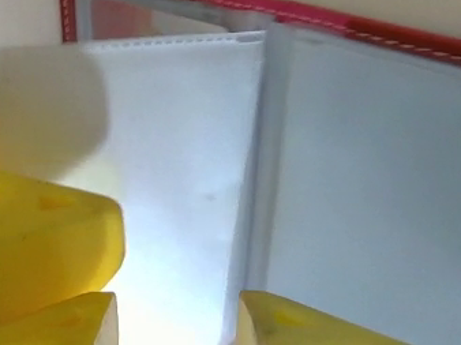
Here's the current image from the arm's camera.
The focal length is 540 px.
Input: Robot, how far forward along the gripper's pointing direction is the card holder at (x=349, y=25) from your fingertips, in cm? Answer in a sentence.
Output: Along where the gripper points, the separation between its tips and the card holder at (x=349, y=25) is 3.6 cm.
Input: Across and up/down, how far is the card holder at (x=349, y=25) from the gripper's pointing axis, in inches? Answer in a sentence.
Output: It's 1.3 in to the right and 1.7 in up in the gripper's frame.
